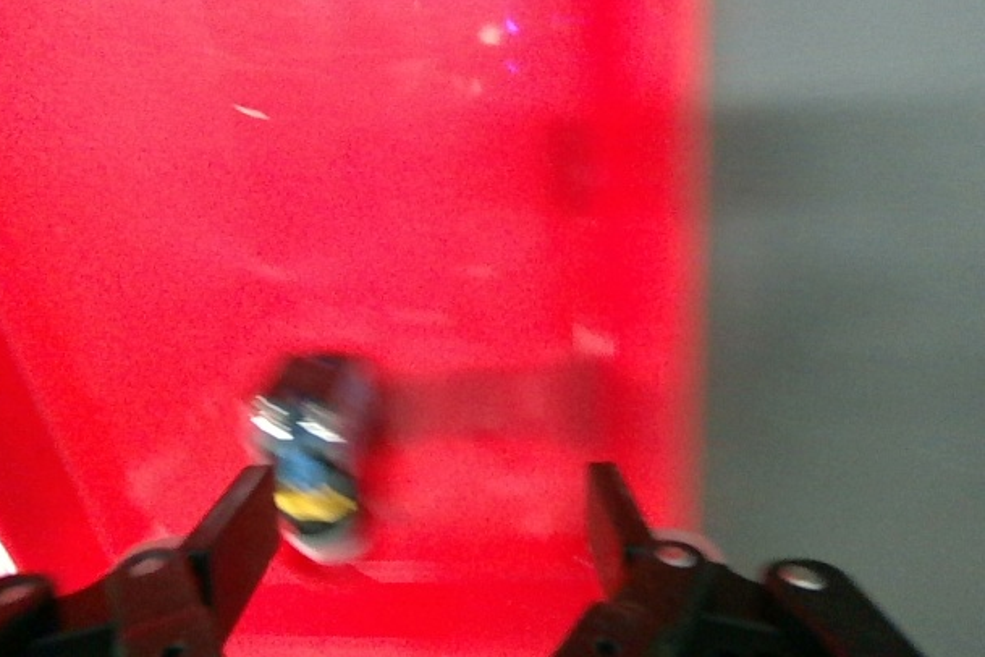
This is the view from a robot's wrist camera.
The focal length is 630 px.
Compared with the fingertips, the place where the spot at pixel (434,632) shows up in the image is lower.
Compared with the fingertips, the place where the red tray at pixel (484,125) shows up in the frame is higher.
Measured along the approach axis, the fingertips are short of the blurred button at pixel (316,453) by 4 cm.
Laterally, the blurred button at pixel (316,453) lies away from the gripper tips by 4 cm to the left.
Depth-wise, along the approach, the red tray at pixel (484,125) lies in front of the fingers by 3 cm.
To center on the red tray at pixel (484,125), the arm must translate right.
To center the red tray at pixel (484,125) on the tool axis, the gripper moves 1 cm to the right and 10 cm up.
